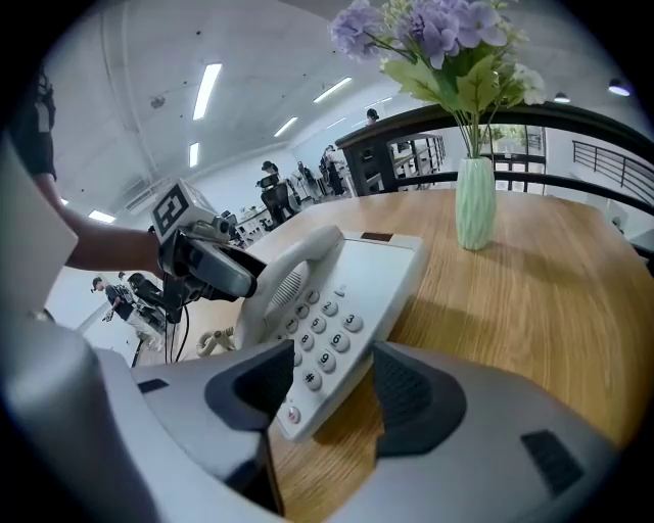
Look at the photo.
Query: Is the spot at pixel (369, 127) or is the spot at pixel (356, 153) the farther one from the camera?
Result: The spot at pixel (356, 153)
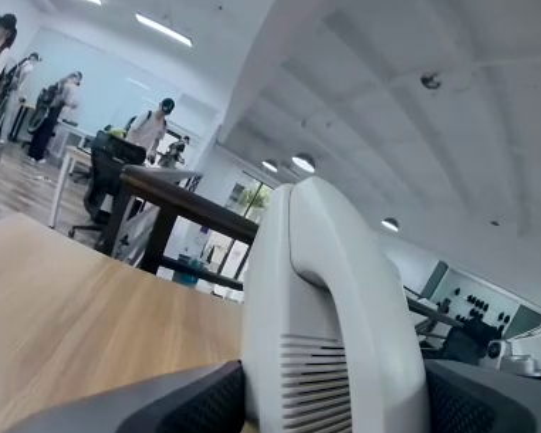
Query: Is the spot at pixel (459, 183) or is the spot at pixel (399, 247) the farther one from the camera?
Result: The spot at pixel (399, 247)
